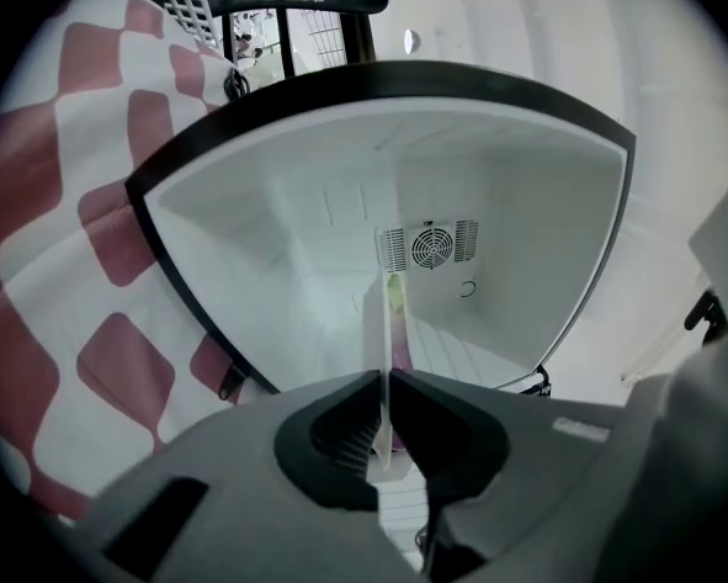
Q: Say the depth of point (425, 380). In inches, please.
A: 3 inches
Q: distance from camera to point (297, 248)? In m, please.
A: 0.33 metres
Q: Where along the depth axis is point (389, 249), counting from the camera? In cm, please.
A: 34 centimetres
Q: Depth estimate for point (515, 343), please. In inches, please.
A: 12 inches
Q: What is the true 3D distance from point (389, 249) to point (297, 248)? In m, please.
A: 0.17 metres
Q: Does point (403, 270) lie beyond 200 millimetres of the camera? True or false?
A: true
